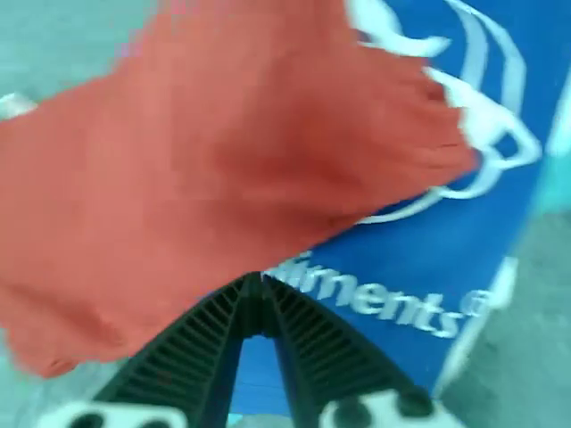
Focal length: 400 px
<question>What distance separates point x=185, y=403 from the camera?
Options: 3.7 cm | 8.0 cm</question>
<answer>8.0 cm</answer>
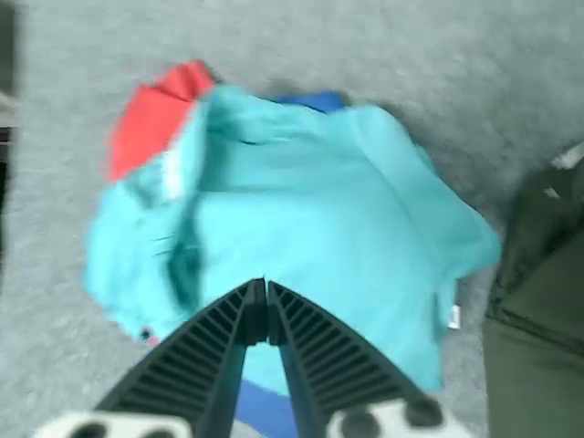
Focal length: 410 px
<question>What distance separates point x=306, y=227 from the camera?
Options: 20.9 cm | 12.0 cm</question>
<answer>20.9 cm</answer>
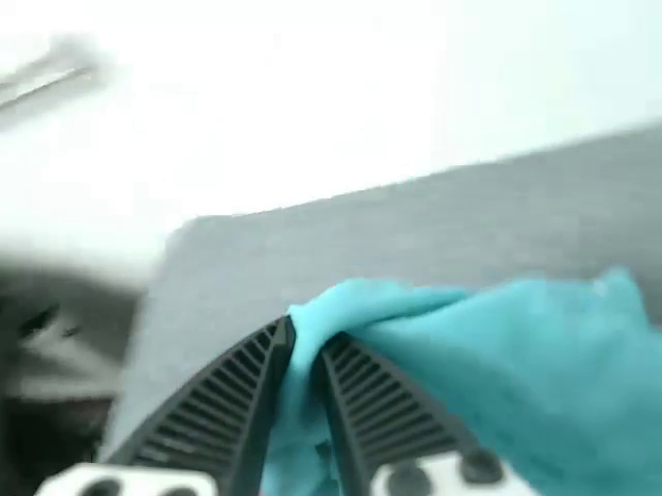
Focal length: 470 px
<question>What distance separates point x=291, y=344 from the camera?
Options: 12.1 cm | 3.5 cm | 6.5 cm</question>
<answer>12.1 cm</answer>
